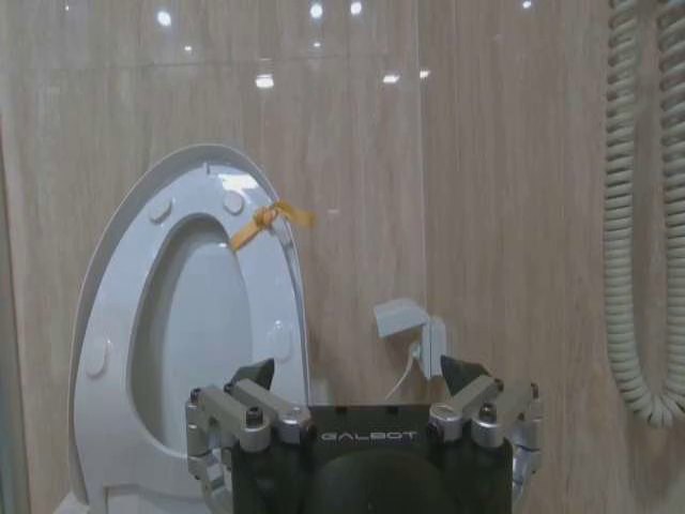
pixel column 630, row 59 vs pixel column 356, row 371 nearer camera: pixel column 630, row 59
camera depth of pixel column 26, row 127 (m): 0.87
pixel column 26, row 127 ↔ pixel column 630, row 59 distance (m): 1.20
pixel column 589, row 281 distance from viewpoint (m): 0.35
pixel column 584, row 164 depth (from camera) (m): 0.35
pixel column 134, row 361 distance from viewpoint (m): 0.56
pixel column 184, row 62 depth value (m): 0.87
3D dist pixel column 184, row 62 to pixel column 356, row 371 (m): 0.73
